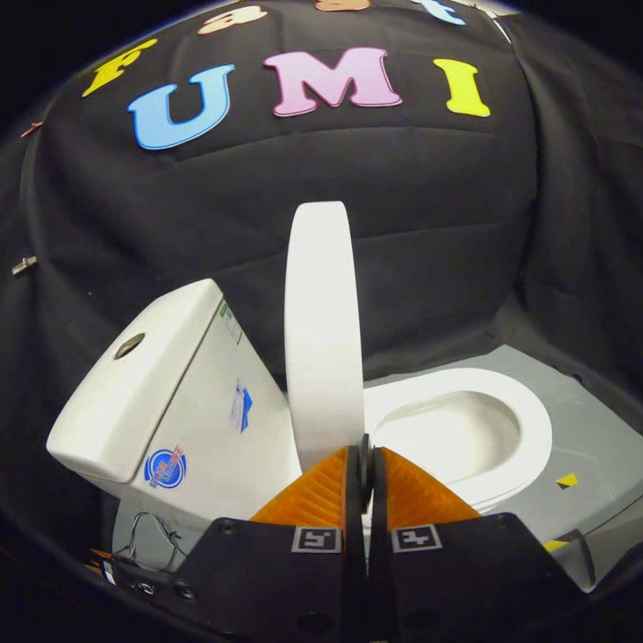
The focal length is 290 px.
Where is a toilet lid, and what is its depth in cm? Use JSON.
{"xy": [321, 309], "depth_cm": 13.3}
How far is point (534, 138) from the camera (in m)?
0.662
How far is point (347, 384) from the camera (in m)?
0.132
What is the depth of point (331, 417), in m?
0.134
